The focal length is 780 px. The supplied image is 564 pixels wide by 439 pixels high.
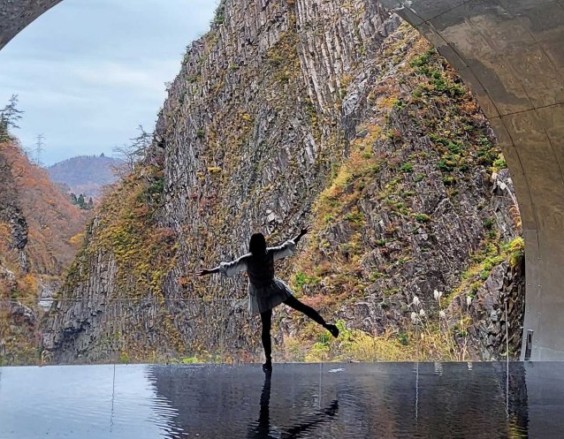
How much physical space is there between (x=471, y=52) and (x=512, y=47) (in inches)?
27.7

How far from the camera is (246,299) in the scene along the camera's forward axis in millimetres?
9758

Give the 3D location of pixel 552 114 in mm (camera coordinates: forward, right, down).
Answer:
(8670, 3058, -1188)

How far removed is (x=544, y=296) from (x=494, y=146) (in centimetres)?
970

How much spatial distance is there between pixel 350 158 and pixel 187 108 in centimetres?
1911

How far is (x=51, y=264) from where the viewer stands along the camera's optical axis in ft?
158

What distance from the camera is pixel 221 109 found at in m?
35.1

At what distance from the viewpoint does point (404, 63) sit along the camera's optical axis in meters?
21.3

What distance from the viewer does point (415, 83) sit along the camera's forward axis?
20311 mm

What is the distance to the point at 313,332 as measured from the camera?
16.5 metres

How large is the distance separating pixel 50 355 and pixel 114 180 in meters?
44.6

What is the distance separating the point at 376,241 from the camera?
1863 cm

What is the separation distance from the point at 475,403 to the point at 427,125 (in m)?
13.6

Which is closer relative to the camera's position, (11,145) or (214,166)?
(214,166)

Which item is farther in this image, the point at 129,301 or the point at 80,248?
the point at 80,248

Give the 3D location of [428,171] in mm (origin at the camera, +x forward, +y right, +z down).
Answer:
(18745, 3547, -1158)

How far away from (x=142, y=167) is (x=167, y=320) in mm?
35031

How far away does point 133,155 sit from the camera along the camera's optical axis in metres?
49.3

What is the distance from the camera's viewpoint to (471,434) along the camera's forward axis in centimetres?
538

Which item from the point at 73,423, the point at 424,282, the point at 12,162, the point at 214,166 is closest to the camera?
the point at 73,423

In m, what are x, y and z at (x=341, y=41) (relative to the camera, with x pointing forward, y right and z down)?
(26.15, 2.01, -6.02)

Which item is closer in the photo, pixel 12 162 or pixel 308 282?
pixel 308 282

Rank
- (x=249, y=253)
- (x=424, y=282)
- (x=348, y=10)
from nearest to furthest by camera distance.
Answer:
1. (x=249, y=253)
2. (x=424, y=282)
3. (x=348, y=10)
